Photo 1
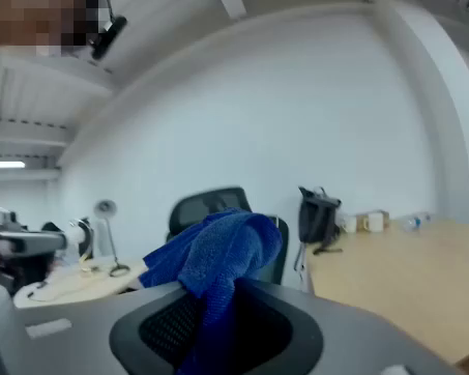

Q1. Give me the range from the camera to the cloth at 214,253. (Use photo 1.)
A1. 9 centimetres.

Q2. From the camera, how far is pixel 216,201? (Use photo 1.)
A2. 49 centimetres.

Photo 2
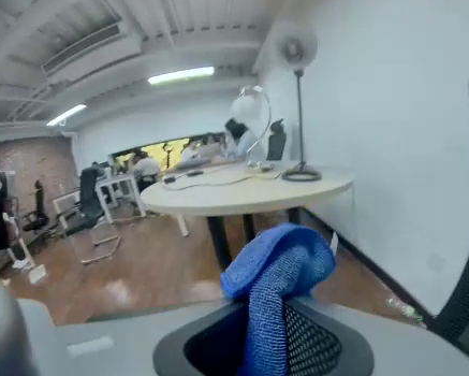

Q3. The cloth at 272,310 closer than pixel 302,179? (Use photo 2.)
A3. Yes.

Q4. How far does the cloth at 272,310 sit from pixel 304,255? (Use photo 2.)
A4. 4 centimetres.

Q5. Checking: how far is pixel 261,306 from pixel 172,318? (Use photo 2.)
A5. 5 centimetres.

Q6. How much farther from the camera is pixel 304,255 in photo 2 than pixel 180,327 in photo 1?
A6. 3 centimetres.

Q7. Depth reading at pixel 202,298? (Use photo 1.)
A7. 8 centimetres.

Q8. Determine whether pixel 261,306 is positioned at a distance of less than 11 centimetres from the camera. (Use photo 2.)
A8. Yes.

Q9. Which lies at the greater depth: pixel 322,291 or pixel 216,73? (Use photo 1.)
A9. Pixel 216,73.

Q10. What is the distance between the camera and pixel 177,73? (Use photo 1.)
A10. 109 centimetres.

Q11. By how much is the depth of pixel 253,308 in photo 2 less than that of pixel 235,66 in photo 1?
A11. 91 centimetres.

